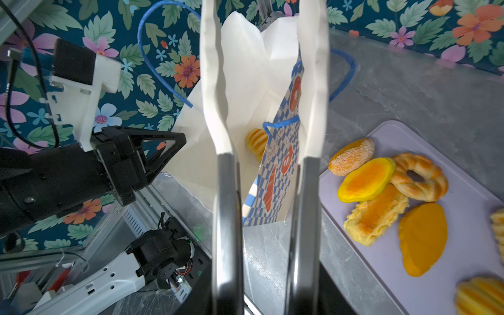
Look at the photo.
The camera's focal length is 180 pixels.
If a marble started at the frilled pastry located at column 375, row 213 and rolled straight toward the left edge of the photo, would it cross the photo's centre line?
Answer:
yes
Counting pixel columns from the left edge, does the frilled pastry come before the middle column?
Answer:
no
